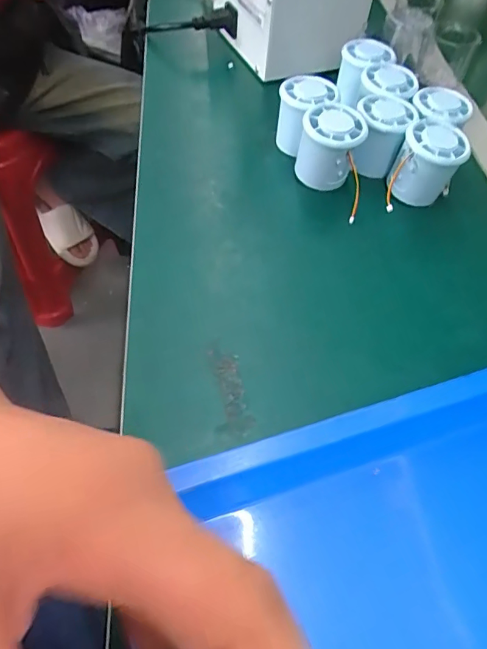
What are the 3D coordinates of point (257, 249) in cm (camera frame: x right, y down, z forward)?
(1.2, -6.5, 41.1)

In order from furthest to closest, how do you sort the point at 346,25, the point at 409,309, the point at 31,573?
1. the point at 346,25
2. the point at 409,309
3. the point at 31,573

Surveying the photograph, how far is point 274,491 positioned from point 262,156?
0.349 metres

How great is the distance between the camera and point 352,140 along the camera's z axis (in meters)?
0.412

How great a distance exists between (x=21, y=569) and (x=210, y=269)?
304 mm

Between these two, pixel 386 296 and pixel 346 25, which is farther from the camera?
pixel 346 25

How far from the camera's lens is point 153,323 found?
34.7 cm

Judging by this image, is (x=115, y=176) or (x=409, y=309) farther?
(x=115, y=176)

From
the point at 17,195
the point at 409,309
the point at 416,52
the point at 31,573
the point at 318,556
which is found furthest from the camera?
the point at 17,195

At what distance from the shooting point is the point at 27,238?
1.087 metres

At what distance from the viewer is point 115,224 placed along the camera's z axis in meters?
1.106

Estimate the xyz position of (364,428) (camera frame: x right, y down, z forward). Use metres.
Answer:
(0.071, 0.061, 0.276)

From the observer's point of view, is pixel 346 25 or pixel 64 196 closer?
pixel 346 25

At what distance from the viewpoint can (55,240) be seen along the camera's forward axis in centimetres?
109.4

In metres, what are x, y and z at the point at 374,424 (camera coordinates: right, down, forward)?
(0.077, 0.059, 0.277)

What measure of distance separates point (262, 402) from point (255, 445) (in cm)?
5.5

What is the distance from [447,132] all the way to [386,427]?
28.4 cm

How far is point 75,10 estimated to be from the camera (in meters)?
1.020

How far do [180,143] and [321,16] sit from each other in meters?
0.225

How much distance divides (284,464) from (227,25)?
0.559 metres

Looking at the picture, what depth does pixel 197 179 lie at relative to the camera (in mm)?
457

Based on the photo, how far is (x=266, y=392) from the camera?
12.65 inches

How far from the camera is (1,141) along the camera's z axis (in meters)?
0.852
